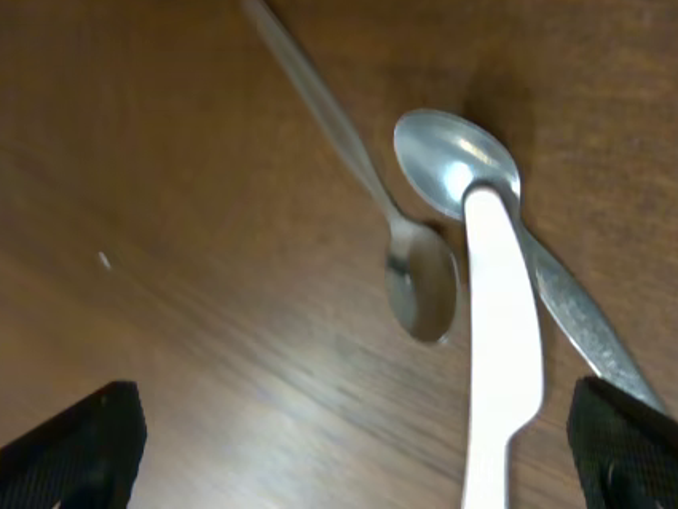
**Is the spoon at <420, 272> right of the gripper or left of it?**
right

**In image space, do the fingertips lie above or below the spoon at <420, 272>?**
below

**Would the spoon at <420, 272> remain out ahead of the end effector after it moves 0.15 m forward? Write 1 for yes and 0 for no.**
0

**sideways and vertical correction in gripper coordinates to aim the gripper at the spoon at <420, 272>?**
0.021 m to the right / 0.021 m down

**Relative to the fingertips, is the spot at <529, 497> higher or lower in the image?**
lower

